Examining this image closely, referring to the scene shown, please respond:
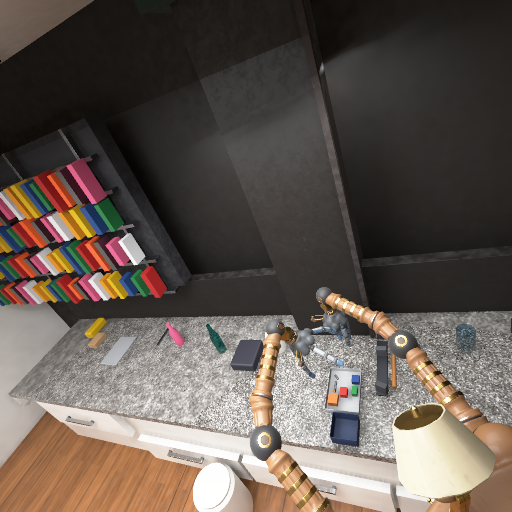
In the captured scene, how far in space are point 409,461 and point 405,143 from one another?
4.964 feet

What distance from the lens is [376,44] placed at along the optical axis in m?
1.466

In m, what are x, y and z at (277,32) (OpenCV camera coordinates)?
(0.081, -0.842, 1.191)

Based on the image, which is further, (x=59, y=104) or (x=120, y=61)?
(x=59, y=104)

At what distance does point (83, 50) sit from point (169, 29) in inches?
24.12

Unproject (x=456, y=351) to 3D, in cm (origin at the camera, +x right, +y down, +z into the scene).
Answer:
(110.3, 52.5, 174.0)

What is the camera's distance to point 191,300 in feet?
8.785

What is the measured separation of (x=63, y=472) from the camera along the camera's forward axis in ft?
10.009

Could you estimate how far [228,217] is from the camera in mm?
2332

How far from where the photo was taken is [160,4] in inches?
46.93

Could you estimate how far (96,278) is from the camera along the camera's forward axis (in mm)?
2507

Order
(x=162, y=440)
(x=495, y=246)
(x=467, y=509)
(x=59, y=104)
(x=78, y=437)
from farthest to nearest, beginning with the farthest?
(x=78, y=437), (x=162, y=440), (x=59, y=104), (x=495, y=246), (x=467, y=509)

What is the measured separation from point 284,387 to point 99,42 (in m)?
2.318

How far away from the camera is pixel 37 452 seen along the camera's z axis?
3.361 metres

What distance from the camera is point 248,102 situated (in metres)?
1.377

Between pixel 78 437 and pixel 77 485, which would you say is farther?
pixel 78 437

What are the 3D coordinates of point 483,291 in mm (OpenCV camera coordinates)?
(1294, 202, 1799)

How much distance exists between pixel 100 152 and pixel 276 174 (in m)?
1.125

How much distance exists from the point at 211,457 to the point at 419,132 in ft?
8.104

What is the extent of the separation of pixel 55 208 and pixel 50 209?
0.478 ft

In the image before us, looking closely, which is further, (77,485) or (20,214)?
(77,485)

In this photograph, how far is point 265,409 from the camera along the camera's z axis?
3.634 ft

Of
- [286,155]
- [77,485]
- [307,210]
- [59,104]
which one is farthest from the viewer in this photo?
[77,485]
